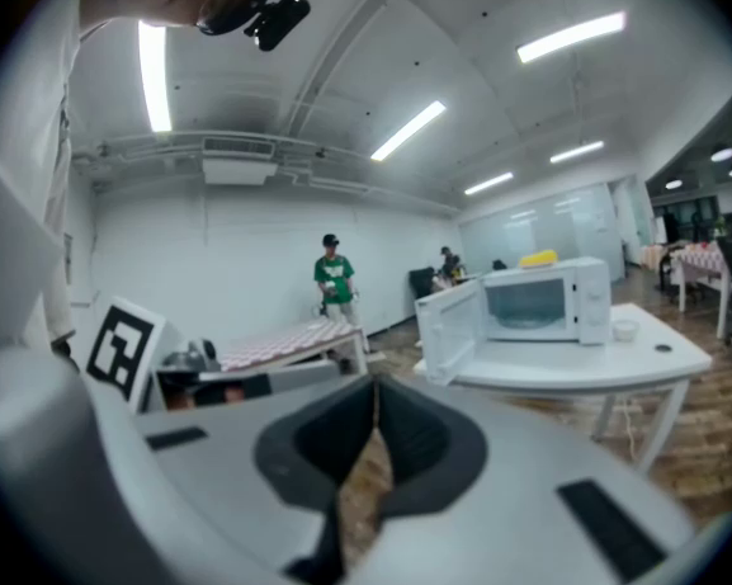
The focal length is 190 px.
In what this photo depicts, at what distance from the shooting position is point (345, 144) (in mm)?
3000

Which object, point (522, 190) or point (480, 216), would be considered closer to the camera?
point (522, 190)

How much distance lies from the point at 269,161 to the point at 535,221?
5984 millimetres

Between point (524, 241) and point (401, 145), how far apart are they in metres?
4.020

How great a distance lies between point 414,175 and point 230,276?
4.507 meters

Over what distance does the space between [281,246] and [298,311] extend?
1082mm

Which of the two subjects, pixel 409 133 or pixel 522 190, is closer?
pixel 409 133

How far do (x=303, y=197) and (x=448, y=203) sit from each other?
4333 mm

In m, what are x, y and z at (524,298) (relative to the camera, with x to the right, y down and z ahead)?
(0.716, 0.037, 0.711)

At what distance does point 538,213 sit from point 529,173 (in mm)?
1163

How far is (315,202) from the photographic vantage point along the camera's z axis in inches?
128.24

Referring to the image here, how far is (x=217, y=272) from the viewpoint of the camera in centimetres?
234.9

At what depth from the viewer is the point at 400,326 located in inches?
155.20

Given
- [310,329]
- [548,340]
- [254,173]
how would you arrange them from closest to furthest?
[548,340] < [310,329] < [254,173]

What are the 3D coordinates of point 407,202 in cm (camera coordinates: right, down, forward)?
(105.2, -228.3, 446.7)

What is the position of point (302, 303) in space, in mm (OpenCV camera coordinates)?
(-1033, 190, 3042)

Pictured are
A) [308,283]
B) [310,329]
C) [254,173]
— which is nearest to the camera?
[310,329]

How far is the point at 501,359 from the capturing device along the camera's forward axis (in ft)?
1.671

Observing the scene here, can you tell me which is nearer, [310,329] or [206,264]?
[310,329]

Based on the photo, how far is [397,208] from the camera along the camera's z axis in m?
4.403

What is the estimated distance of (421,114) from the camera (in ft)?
5.209

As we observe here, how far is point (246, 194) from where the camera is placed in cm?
259.3

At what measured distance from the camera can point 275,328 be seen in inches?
109.56
